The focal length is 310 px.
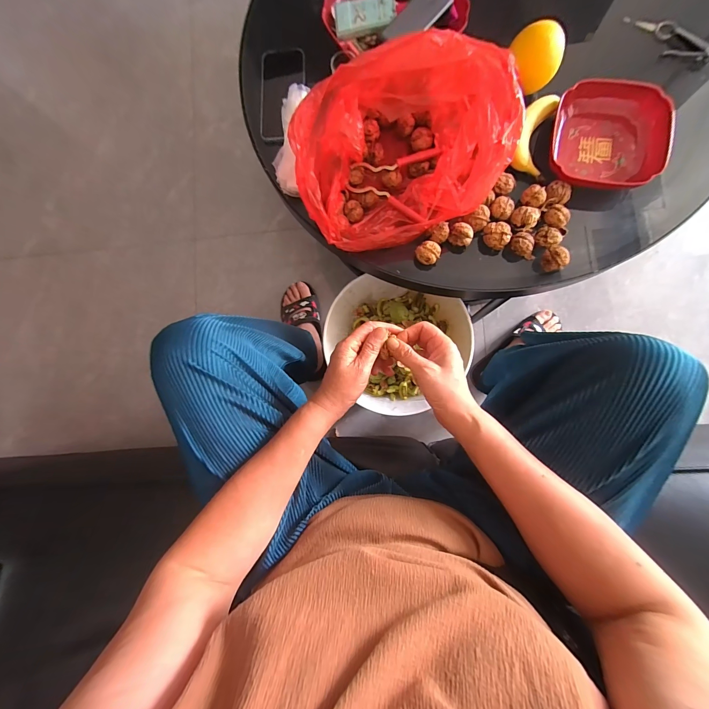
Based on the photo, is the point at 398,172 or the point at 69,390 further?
the point at 69,390

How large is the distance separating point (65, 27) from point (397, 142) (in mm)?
1566

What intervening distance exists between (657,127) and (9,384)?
1.765m

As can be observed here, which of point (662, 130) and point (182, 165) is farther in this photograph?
point (182, 165)

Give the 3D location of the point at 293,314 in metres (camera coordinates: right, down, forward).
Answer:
(-0.165, -0.110, 0.851)

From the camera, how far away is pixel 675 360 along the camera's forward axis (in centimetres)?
31.2

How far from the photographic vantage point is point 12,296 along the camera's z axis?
106.4 centimetres

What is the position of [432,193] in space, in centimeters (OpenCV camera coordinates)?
(11.4, -23.5, 46.1)

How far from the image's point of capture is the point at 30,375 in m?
1.047

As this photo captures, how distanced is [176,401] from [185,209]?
877 millimetres

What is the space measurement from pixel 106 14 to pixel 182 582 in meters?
1.846

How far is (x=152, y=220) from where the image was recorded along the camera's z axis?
40.52 inches

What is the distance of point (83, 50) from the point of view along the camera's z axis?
1.174 metres

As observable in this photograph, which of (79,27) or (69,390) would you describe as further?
(79,27)

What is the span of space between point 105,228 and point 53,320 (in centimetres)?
35.4

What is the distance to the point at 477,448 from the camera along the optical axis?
346mm

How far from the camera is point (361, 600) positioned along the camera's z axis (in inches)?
9.78

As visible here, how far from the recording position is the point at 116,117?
109.3 cm

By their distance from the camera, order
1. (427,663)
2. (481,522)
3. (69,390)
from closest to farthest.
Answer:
(427,663), (481,522), (69,390)

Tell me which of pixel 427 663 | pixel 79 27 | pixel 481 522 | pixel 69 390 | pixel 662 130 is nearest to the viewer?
pixel 427 663

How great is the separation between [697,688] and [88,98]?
6.226ft

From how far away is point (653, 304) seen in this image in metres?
0.795

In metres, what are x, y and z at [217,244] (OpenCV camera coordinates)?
(-0.414, -0.331, 0.951)
